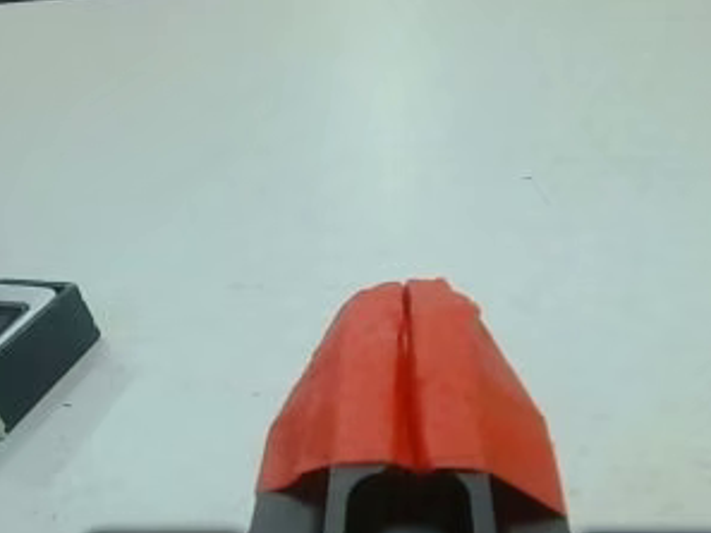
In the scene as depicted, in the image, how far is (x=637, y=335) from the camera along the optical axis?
0.201 meters

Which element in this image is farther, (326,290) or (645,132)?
(645,132)

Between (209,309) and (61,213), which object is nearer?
(209,309)

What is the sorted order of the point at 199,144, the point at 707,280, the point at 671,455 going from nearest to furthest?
the point at 671,455 < the point at 707,280 < the point at 199,144

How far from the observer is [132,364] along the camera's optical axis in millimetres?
230

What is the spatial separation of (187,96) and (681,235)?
0.338 meters

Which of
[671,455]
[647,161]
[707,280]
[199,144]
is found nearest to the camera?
[671,455]

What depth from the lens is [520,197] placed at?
0.964 feet

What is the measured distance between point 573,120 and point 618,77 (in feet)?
0.229

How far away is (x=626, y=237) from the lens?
253 mm

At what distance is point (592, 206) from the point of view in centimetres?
27.7

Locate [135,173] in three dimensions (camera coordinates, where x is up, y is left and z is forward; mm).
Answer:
(46, 111, 379)

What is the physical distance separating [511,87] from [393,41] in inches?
5.81

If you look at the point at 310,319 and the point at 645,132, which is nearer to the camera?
the point at 310,319

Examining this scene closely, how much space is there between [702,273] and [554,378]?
0.072m

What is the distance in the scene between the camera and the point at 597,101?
1.247 ft

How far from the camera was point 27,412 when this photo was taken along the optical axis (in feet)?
0.702

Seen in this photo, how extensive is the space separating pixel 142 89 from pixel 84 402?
34.4 cm

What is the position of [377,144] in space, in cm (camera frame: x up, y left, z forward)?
(6.1, -1.1, 37.3)

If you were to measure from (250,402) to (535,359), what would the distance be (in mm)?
82

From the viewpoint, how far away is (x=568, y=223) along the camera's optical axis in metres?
0.268

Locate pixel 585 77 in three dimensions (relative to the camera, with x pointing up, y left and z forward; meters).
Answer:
(0.107, -0.132, 0.418)

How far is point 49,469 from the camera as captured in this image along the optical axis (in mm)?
191
